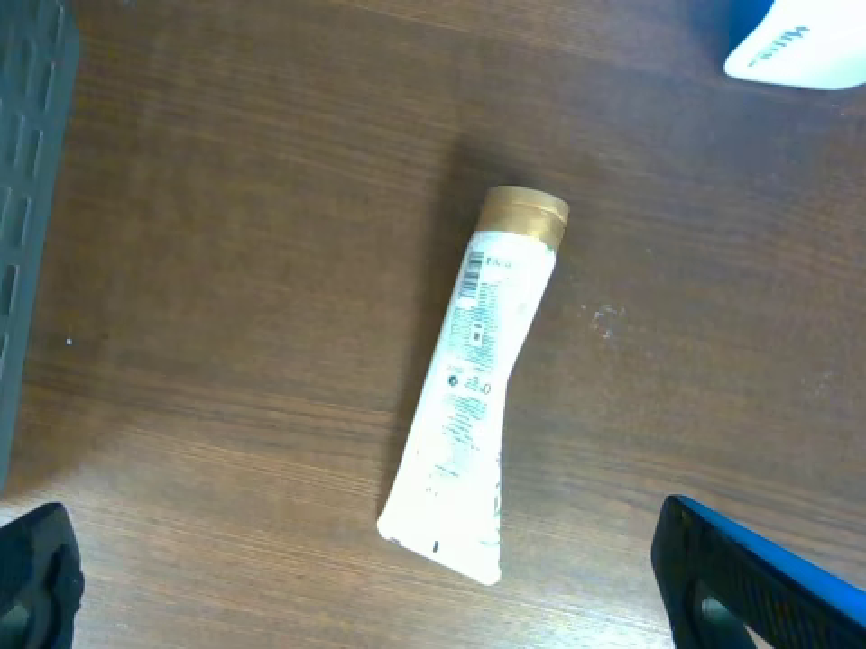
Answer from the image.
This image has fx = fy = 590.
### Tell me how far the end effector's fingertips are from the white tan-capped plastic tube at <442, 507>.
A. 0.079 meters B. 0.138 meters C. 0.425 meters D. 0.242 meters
D.

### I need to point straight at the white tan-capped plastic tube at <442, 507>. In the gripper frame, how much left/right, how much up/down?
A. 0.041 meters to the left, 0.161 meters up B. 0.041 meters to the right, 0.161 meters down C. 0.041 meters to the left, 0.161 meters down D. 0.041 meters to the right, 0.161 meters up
B.

